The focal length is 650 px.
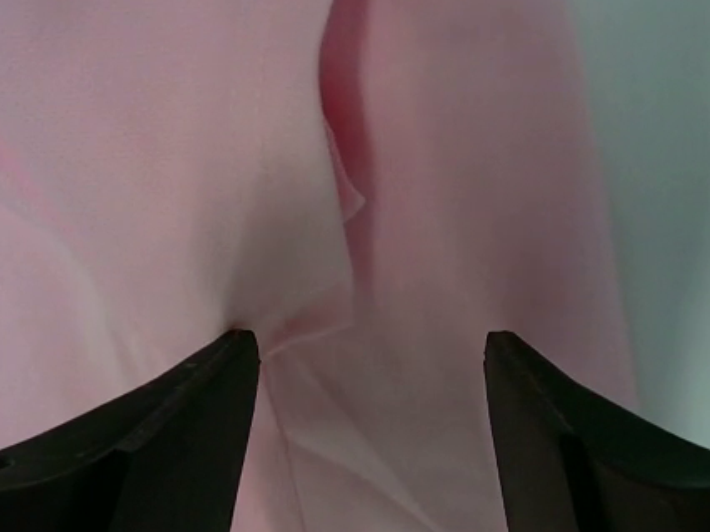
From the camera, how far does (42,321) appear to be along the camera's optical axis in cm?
17.3

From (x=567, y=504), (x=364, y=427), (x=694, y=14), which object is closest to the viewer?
(x=567, y=504)

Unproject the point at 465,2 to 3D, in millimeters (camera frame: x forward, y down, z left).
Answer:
(133, -53, -22)

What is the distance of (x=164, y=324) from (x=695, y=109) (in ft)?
0.430

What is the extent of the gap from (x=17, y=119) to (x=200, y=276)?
54 mm

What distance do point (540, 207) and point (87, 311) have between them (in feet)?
0.374

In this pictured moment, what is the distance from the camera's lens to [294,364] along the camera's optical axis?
0.168 metres

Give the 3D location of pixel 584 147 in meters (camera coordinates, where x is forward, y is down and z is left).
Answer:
(0.140, -0.025, -0.049)

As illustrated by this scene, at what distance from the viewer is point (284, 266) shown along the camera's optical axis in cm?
15.3

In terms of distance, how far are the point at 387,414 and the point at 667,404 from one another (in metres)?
0.070

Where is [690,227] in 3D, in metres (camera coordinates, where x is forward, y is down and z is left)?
(0.144, -0.009, -0.075)

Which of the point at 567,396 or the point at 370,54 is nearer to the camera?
the point at 567,396

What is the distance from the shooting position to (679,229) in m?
0.144

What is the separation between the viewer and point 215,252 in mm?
155

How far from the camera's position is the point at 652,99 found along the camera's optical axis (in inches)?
5.31

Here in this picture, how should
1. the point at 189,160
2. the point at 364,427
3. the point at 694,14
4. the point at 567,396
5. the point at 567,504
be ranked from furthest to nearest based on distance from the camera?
the point at 364,427 > the point at 189,160 > the point at 694,14 > the point at 567,396 > the point at 567,504

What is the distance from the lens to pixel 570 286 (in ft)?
0.495

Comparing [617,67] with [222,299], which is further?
[222,299]

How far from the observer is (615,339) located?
15.5 centimetres

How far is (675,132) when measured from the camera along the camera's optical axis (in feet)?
0.449

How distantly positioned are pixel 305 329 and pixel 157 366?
4.0cm

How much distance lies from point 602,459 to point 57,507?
0.059m
